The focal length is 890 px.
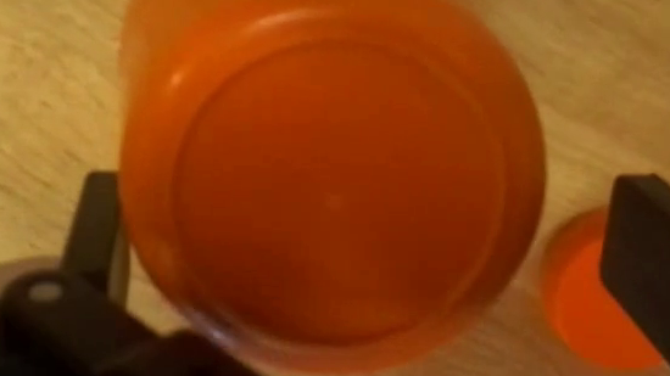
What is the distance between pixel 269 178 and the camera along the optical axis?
119 millimetres

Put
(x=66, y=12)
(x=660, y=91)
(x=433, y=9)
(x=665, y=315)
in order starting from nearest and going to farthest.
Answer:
1. (x=433, y=9)
2. (x=665, y=315)
3. (x=66, y=12)
4. (x=660, y=91)

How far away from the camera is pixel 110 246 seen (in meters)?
0.128

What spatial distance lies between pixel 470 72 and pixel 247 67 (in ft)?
0.094

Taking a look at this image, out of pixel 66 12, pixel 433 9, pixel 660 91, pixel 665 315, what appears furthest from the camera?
pixel 660 91

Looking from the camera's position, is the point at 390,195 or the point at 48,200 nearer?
the point at 390,195

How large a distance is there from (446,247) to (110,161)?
9.9 cm

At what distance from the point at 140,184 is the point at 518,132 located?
5.1 centimetres

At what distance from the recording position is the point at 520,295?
22.1 centimetres

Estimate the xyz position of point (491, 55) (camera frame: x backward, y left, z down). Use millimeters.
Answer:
(-119, -20, -17)

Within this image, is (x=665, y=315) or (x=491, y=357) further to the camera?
(x=491, y=357)

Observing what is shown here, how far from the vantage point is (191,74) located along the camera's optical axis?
0.373 feet

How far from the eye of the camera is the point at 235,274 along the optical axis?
124 mm

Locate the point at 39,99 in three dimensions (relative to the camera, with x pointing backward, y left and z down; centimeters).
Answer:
(-19.3, 6.6, -2.0)

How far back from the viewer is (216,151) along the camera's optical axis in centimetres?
11.7

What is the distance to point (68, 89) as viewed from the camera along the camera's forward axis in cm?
19.3

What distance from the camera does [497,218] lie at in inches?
4.96

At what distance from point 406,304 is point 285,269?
0.058 ft

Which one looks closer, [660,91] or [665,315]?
[665,315]

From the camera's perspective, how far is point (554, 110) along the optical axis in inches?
8.11

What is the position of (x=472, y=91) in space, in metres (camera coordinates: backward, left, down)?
(-0.118, -0.017, -0.013)

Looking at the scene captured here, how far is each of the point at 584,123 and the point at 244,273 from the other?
0.110m
